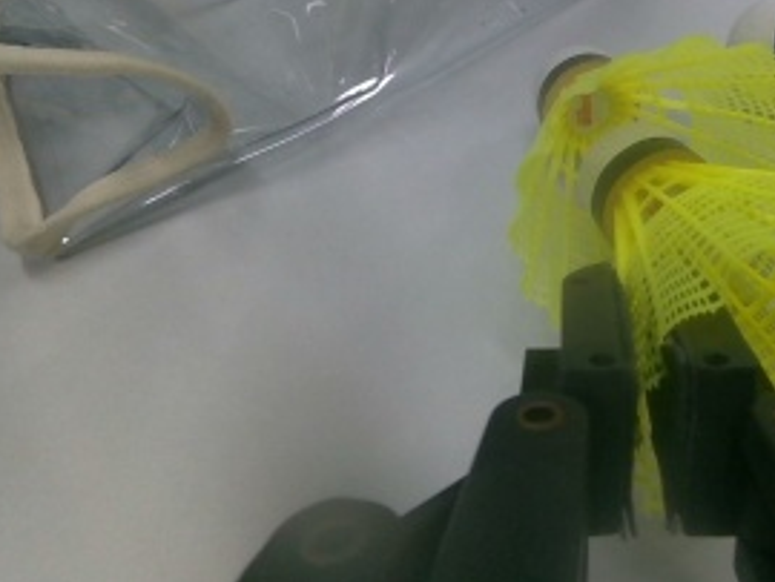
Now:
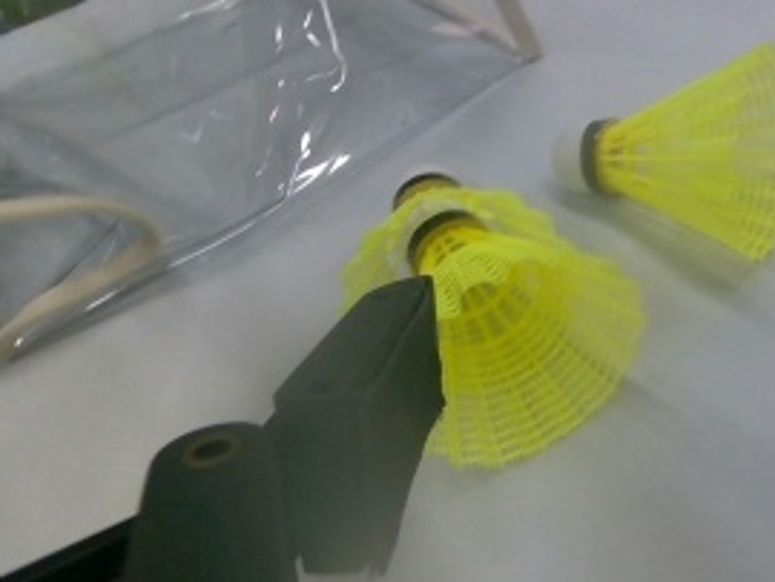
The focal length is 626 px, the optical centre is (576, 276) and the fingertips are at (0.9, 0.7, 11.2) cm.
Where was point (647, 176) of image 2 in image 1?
out of view
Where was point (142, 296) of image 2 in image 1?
[206, 195]
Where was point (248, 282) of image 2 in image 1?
[333, 186]
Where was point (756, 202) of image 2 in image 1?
out of view
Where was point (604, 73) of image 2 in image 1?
out of view
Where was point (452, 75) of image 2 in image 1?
out of view
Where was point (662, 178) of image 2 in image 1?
out of view
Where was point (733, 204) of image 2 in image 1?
out of view
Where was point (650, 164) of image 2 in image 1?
out of view
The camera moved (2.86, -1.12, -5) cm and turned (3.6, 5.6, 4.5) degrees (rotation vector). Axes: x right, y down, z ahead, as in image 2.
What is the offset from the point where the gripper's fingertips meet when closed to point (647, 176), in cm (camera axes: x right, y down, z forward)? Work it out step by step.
Same point in image 1: out of view, so can't triangulate
Depth: about 20.6 cm
Right of the camera = (x - centre x) * depth / focal length = (647 - 576) * 20.6 / 626 = 2.3 cm
Down from the camera = (y - centre y) * depth / focal length = (176 - 276) * 20.6 / 626 = -3.3 cm
From the fingertips = (right, down, depth) - fingertips = (2.3, -3.3, 20.6) - (0.9, 0.7, 11.2) = (1.4, -4.0, 9.4) cm
Between the fingers? no
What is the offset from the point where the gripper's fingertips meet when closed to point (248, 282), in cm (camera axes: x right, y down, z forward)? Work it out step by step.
Same point in image 1: (333, 186)
Lens distortion: small
With the camera's turn undone = (333, 186) rotated by (-3.6, -5.6, -4.5) degrees = (256, 245)
Shift in y = 245 - 282 = -37 px
Pixels from centre = 245 - 276 = -31 px
Depth = (focal length * move down - pixels from centre * move ahead) / shift = (626 * (-1.12) - (-31) * (-5)) / (-37) = (-701.12 - 155) / (-37) = -856.12 / (-37) = 23.1 cm
Right of the camera = (x - centre x) * depth / focal length = (248 - 576) * 23.1 / 626 = -12.1 cm
Down from the camera = (y - centre y) * depth / focal length = (282 - 276) * 23.1 / 626 = 0.2 cm
From the fingertips = (right, down, depth) - fingertips = (-12.1, 0.2, 23.1) - (0.9, 0.7, 11.2) = (-13.0, -0.5, 11.9) cm
Between the fingers? no
